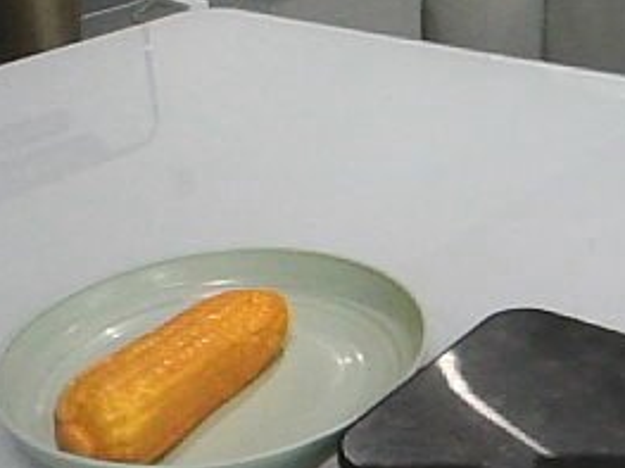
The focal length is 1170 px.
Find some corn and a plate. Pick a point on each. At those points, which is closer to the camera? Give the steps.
Corn: pixel (146, 393), depth: about 48.3 cm
Plate: pixel (357, 326), depth: about 58.8 cm
Compare the depths: 48.3 < 58.8
Answer: corn
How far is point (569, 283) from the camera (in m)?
0.649
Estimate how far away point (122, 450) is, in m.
0.471
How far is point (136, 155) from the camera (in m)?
0.845
